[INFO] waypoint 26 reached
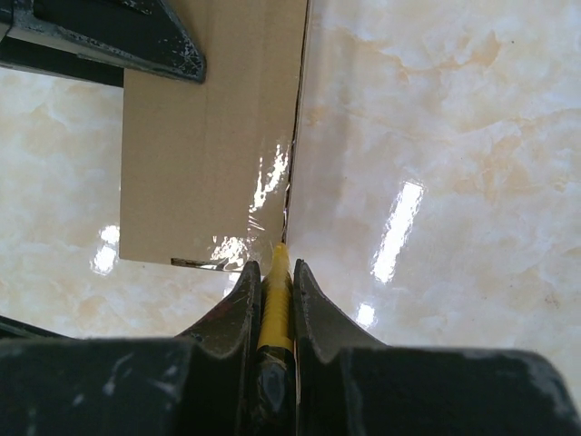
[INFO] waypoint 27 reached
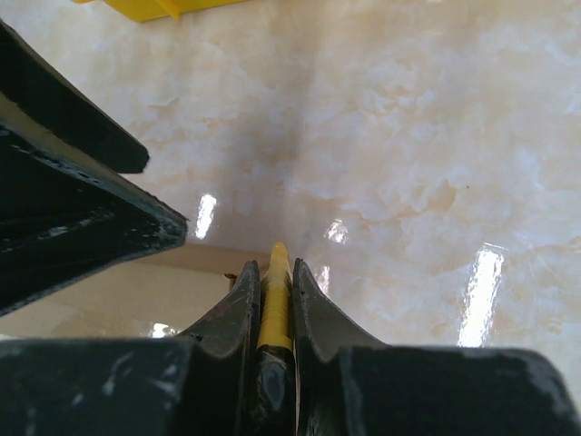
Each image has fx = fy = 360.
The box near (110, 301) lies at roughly 178 millimetres from the camera.
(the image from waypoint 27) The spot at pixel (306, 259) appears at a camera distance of 248 millimetres.
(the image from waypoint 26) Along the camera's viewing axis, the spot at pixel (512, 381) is 40 millimetres out.
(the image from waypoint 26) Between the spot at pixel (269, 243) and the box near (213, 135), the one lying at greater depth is the spot at pixel (269, 243).
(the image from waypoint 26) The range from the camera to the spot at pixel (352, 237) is 243 millimetres.
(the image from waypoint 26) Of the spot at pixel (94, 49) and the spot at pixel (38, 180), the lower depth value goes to the spot at pixel (94, 49).
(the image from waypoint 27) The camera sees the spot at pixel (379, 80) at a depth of 237 millimetres.
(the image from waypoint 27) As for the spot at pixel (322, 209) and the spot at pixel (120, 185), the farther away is the spot at pixel (322, 209).
